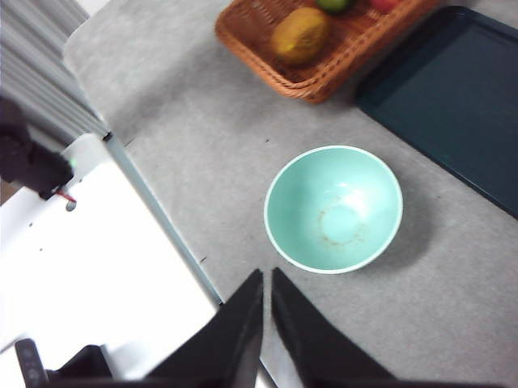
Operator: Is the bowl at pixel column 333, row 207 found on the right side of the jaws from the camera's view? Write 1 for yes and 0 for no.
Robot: 1
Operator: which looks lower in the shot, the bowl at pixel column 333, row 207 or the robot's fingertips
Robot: the robot's fingertips
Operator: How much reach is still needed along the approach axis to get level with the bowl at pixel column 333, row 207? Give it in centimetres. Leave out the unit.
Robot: 23.9
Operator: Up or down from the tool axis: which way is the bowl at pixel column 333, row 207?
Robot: down
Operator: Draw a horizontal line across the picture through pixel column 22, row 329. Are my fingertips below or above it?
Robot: above
